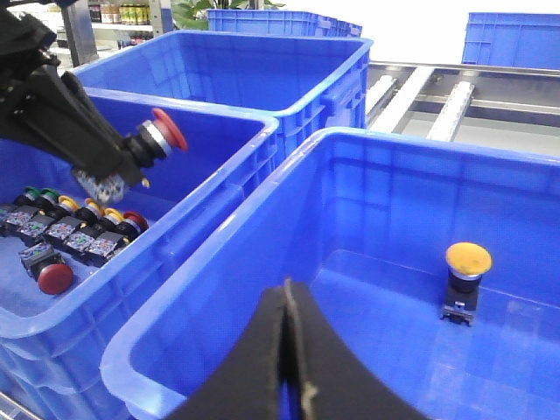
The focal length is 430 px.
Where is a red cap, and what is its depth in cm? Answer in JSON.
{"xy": [55, 279], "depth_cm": 50.1}
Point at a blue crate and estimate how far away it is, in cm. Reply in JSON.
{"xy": [512, 39], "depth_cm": 122.6}
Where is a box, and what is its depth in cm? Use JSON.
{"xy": [306, 82], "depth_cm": 78.5}
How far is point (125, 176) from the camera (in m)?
0.30
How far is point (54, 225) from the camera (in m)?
0.58
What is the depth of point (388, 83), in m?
1.02
